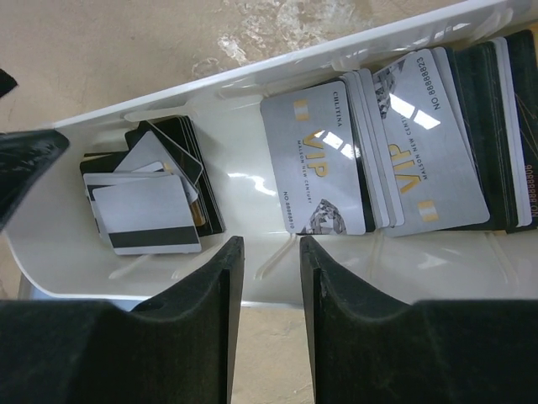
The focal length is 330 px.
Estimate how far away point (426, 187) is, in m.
0.17
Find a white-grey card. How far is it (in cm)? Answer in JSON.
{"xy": [307, 122], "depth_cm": 18.7}
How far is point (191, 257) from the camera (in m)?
0.23
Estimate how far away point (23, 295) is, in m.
0.37
